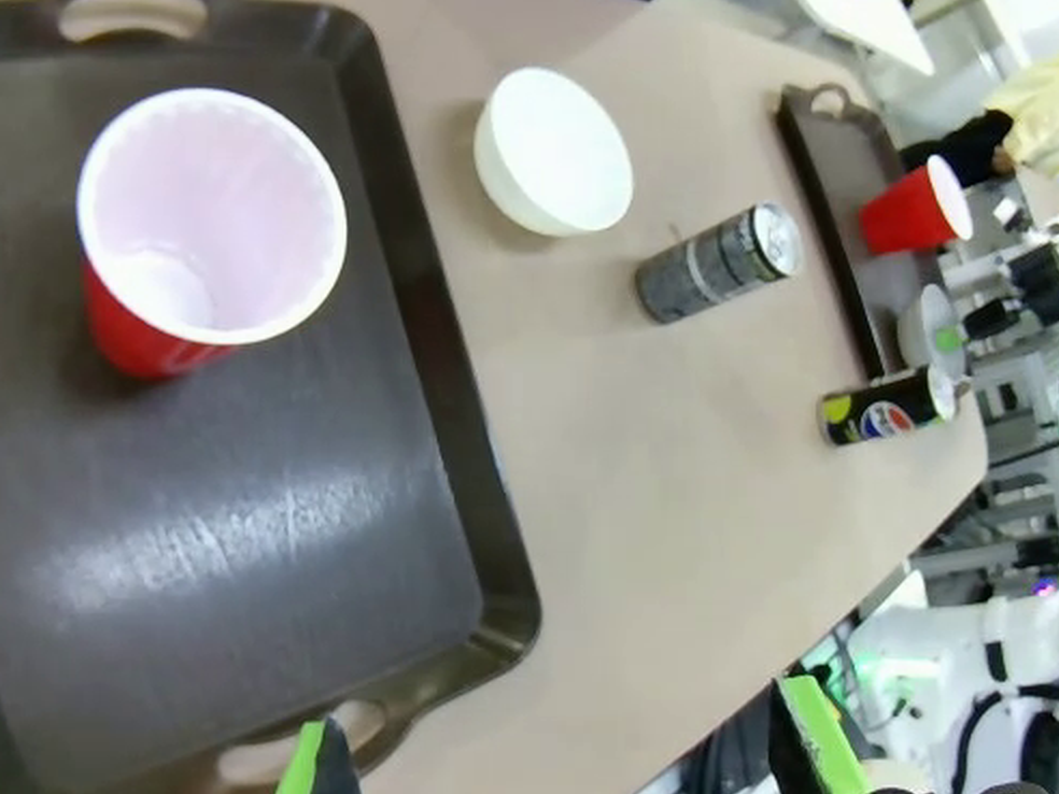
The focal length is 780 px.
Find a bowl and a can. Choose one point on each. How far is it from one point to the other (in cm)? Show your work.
Bowl: pixel (554, 164), depth: about 49.5 cm
Can: pixel (754, 250), depth: about 49.2 cm
Gap across the image: about 14.4 cm
Depth gap = 49.5 - 49.2 = 0.3 cm
Distance = sqrt(gap across the image^2 + depth gap^2) = sqrt(14.4^2 + 0.3^2) = 14.4 cm
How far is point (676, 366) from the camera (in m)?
0.593
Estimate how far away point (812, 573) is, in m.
0.656
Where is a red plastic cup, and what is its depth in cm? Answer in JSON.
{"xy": [209, 201], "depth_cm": 30.5}
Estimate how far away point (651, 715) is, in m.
0.508
